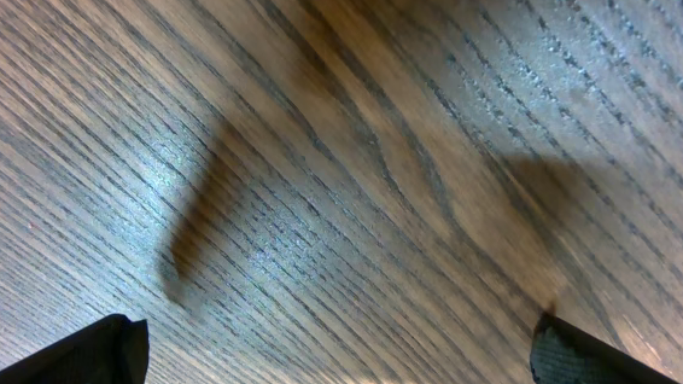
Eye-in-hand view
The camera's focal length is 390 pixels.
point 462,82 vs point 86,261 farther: point 86,261
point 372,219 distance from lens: 88 mm
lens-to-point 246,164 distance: 85 mm
